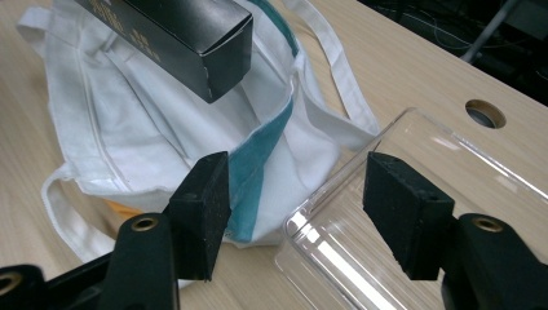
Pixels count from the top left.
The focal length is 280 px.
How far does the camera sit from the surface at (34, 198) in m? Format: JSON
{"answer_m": 0.233}
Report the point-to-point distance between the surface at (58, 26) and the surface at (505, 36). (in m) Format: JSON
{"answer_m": 2.005}
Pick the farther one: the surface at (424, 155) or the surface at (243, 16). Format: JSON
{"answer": "surface at (424, 155)"}
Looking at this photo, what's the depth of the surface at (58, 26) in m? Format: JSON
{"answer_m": 0.285}
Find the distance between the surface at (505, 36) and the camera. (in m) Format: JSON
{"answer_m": 1.525}
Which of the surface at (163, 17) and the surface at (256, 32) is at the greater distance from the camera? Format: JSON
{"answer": "surface at (256, 32)"}
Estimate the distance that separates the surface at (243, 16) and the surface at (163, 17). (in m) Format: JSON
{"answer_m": 0.052}
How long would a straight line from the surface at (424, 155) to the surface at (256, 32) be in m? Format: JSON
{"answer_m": 0.216}
